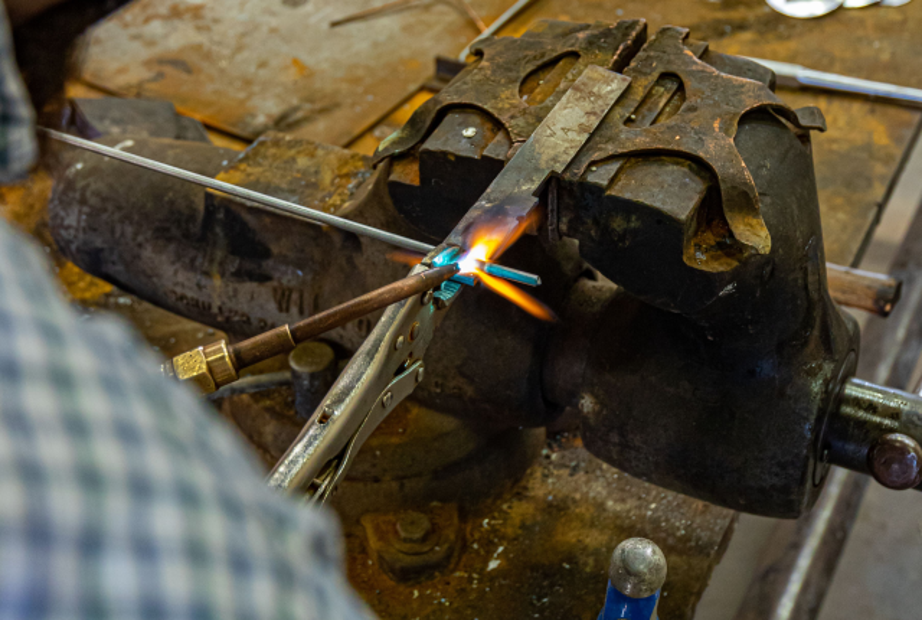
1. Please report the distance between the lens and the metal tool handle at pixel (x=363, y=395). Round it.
73 cm
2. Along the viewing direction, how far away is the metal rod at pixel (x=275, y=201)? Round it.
89 cm
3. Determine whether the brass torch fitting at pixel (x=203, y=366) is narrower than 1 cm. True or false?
False
